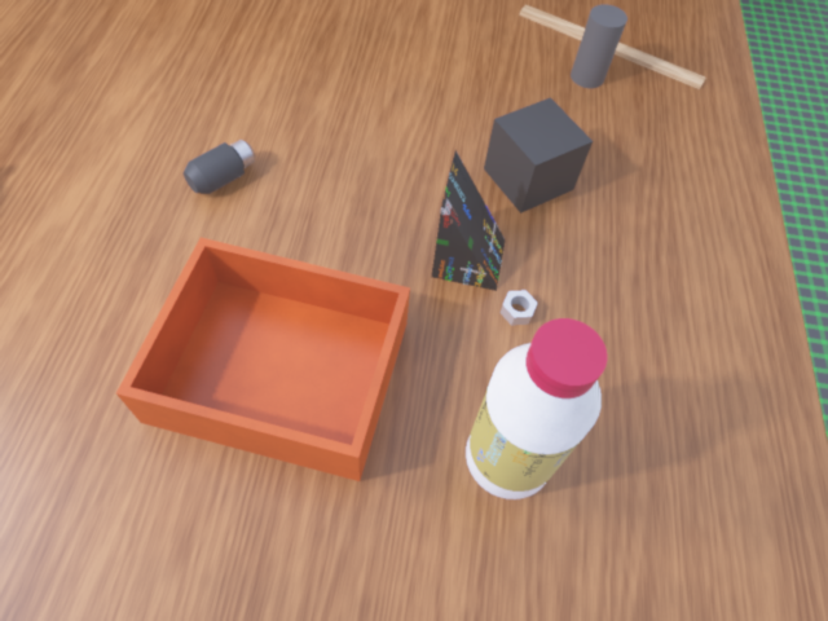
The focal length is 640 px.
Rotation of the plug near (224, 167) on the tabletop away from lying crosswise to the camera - 43 degrees
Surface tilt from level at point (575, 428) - 66 degrees
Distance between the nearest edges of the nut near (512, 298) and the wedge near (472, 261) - 0.9 cm
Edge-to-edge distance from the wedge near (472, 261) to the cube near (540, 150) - 2.7 cm
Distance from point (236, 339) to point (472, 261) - 15.2 cm
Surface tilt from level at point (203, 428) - 90 degrees
